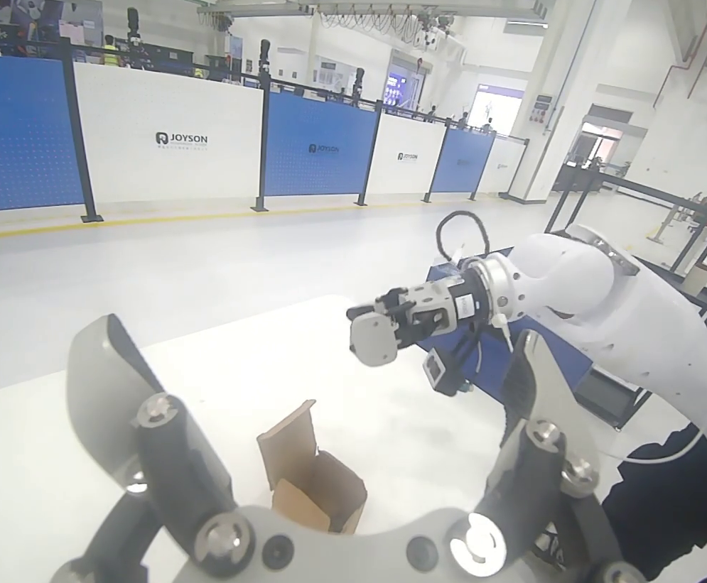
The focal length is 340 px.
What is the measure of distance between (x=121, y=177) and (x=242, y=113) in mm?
1185

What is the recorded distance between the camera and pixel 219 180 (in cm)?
330.2

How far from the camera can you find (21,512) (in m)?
0.351

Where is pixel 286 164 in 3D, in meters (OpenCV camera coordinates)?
(-0.697, -1.323, 3.634)

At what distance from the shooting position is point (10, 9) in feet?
11.818

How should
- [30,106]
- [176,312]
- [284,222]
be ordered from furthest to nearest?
[284,222] → [30,106] → [176,312]

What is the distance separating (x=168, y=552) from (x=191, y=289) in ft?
6.613

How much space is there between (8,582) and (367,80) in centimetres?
750.1

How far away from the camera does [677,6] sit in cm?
513.1

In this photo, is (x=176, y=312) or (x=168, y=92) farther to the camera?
(x=168, y=92)

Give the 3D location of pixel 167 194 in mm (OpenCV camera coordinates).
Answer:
(-1675, -869, 3079)

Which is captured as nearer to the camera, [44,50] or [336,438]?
[336,438]

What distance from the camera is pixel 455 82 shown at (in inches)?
262.02

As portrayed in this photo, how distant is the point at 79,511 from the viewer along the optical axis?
368 millimetres

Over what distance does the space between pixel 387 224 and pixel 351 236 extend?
0.722 m

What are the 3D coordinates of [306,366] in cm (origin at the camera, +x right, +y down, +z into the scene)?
(-9.4, 15.0, 67.6)

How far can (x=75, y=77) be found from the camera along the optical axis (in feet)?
7.687

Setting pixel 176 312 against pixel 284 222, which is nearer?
pixel 176 312

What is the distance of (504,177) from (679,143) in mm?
3079

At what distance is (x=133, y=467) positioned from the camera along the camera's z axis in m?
0.071

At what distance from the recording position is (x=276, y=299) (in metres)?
2.232

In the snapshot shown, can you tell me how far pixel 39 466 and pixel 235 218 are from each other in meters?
3.212

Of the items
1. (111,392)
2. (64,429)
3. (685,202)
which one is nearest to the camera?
(111,392)
